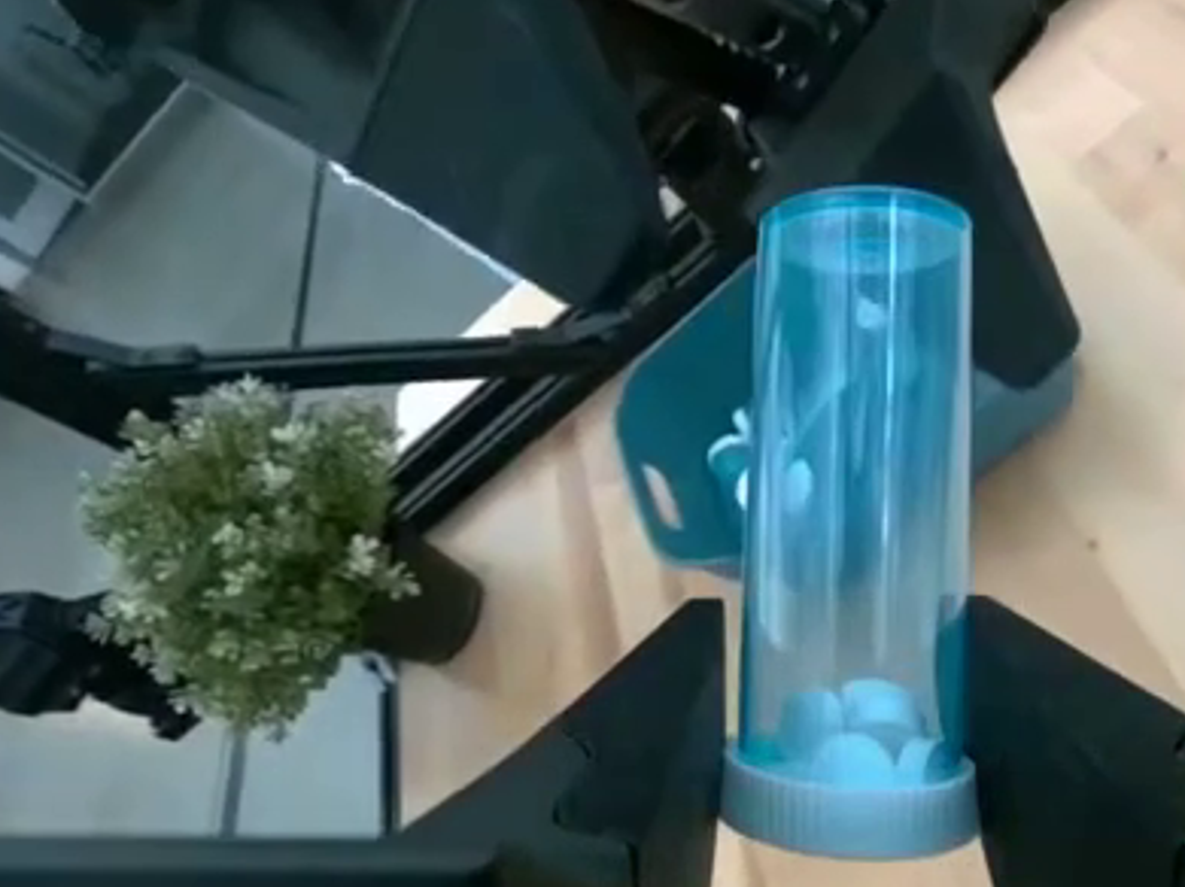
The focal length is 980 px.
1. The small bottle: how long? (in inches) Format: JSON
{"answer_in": 2.4}
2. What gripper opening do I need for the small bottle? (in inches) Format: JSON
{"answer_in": 0.8}
